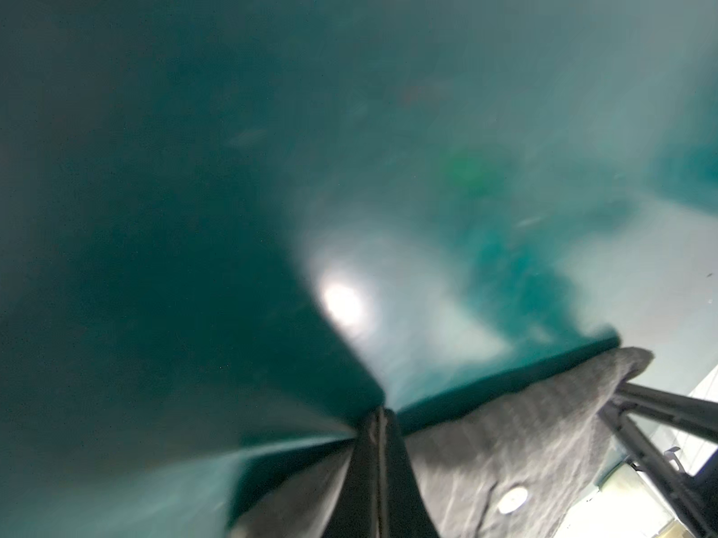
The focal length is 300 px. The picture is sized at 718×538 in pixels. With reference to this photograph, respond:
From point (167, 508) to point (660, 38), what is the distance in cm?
15.7

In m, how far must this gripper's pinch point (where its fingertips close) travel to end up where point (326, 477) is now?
0.020

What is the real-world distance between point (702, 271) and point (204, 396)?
0.248m

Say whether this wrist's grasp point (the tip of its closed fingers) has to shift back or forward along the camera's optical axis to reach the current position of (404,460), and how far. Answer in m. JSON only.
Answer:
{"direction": "back", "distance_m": 0.019}

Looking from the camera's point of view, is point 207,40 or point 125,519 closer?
point 207,40

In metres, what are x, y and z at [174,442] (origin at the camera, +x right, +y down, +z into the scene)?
(-0.040, 0.036, 0.070)

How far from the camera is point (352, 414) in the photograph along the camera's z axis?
0.300 feet

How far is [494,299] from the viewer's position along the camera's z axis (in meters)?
0.090

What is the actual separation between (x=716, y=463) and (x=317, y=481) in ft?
0.658

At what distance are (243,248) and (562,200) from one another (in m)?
0.081

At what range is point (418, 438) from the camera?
0.386 ft

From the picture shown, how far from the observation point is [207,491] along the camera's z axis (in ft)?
0.273

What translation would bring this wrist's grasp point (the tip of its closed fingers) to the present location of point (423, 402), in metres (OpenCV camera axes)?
(0.018, -0.005, 0.011)

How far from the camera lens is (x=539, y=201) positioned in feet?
0.247

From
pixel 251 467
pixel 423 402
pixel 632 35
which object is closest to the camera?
pixel 632 35

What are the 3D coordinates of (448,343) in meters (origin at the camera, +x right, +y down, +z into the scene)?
(0.028, 0.022, 0.093)

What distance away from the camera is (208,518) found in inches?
3.51

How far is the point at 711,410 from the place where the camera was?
14.4cm

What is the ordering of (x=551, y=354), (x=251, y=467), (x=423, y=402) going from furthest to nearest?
(x=551, y=354) > (x=423, y=402) > (x=251, y=467)

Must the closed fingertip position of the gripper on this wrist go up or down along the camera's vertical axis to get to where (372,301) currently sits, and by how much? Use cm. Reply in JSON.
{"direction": "up", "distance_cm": 4.2}

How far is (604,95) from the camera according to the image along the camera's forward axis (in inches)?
2.56

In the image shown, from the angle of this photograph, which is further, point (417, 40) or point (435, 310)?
point (435, 310)

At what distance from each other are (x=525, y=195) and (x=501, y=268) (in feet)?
0.068

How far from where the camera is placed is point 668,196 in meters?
0.100

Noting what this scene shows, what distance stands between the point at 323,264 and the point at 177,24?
0.039 metres

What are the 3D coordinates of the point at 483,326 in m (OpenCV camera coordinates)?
(0.041, 0.017, 0.096)

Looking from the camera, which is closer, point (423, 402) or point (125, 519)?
point (125, 519)
